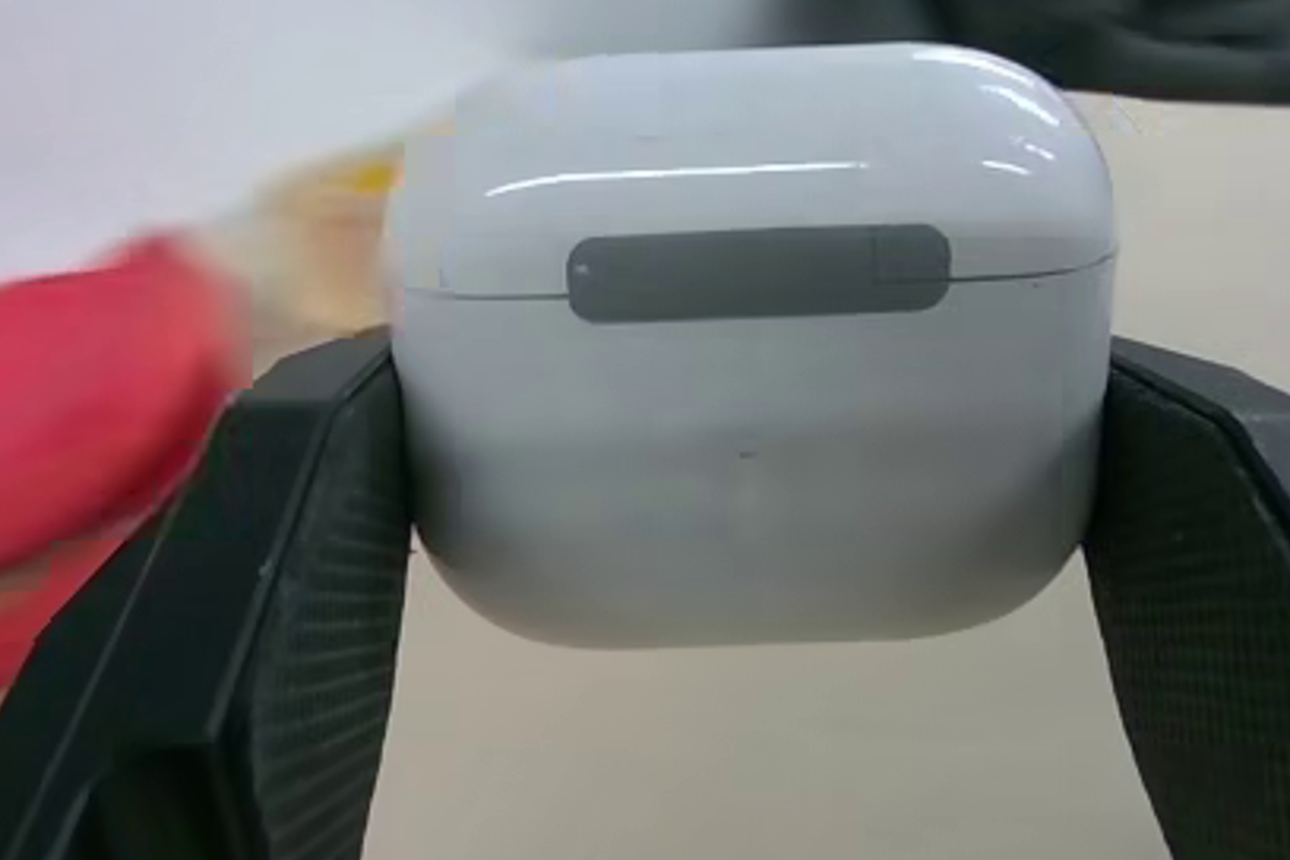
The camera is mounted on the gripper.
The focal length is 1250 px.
Q1. What's the distance to the white case located at (754, 317) from the camera position?
a. 8.2cm
b. 5.4cm
A1. a

Q2. Across, is the white case located at (754, 317) bigger than 8cm?
a. No
b. Yes
A2. a

